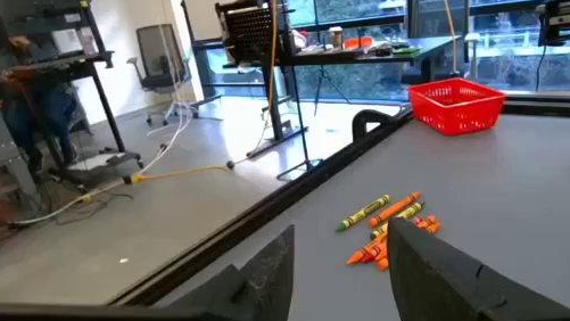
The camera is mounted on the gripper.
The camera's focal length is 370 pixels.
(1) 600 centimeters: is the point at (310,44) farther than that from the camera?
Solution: nope
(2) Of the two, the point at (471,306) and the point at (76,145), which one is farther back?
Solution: the point at (76,145)
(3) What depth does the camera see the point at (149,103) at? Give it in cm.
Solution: 441 centimeters
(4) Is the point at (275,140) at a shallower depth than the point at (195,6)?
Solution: yep
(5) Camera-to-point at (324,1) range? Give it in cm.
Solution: 354 centimeters
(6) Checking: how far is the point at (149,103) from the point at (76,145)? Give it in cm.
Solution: 103 centimeters
